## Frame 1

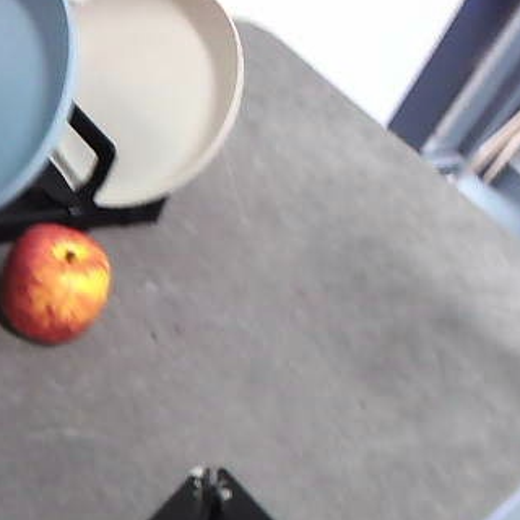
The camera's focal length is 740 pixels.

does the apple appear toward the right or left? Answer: left
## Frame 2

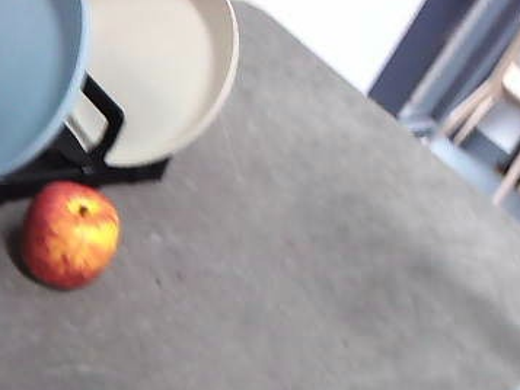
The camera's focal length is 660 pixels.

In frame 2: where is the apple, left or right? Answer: left
